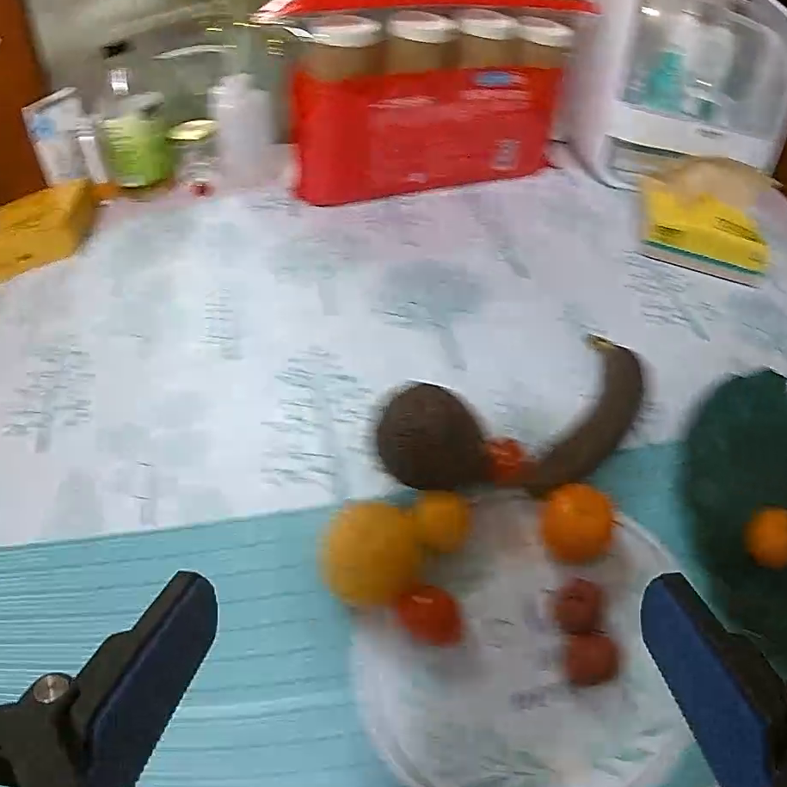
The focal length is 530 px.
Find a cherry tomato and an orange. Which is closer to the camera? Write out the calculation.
Cherry tomato: pixel (433, 618), depth ≈ 25.1 cm
Orange: pixel (576, 517), depth ≈ 27.6 cm
Depths: 25.1 < 27.6
Answer: cherry tomato
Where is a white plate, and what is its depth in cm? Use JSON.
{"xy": [480, 727], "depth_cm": 24.2}
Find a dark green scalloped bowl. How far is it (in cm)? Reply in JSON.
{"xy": [767, 439], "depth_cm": 34.3}
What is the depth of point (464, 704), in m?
0.249
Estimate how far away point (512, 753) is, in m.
0.234
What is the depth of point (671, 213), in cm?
43.3
